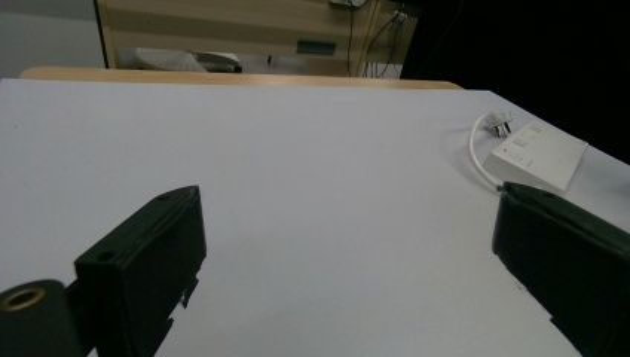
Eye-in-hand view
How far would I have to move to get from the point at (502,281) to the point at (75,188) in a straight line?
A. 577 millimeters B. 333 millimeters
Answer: B
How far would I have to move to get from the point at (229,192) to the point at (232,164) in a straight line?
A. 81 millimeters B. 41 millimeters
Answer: B
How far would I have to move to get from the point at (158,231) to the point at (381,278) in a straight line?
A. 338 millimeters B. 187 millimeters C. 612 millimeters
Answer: B
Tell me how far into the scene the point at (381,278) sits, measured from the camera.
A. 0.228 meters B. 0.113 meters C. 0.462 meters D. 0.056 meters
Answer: A
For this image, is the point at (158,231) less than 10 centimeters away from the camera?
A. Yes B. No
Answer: A
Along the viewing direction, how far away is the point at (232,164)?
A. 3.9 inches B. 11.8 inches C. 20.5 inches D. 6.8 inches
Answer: B
